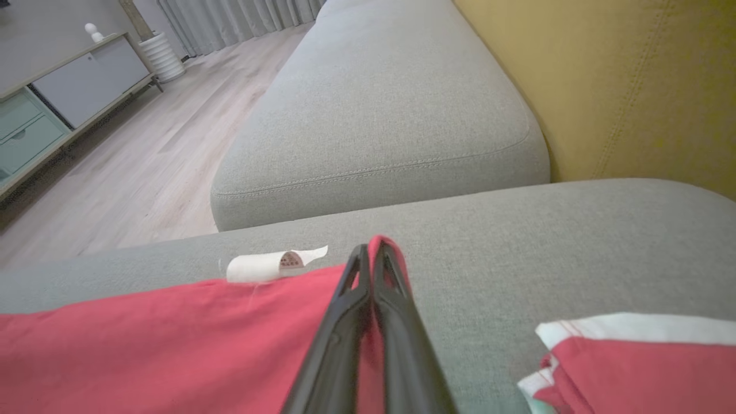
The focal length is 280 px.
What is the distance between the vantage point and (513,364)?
16.4 centimetres

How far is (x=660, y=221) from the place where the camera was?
219mm

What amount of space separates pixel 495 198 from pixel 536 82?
268 mm

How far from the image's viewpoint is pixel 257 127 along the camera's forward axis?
525 millimetres

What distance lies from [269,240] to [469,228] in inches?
7.96

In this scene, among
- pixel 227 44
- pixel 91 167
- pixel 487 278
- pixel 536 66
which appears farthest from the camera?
pixel 227 44

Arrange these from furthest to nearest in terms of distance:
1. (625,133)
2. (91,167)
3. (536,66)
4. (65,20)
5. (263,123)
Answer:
(65,20), (91,167), (263,123), (536,66), (625,133)

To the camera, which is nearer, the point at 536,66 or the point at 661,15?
the point at 661,15

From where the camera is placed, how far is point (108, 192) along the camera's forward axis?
1337 millimetres

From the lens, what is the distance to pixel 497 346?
173mm

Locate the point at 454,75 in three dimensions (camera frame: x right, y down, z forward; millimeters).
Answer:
(147, -265, 482)

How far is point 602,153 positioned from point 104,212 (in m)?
1.70

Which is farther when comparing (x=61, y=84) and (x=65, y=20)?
(x=65, y=20)

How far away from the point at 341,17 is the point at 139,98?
2.53 meters

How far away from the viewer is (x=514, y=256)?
21.7 cm

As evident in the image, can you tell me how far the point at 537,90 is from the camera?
0.42 meters

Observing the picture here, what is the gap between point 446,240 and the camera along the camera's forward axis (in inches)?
9.60

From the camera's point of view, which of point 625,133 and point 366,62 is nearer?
point 625,133

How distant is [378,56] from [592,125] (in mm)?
433

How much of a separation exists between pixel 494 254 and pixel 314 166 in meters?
0.29

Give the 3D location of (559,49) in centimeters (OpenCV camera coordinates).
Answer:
(24.6, -23.2, 35.3)

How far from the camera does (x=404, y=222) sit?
27.7cm

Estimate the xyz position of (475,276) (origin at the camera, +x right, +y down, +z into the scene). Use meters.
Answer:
(0.080, 0.035, 0.210)
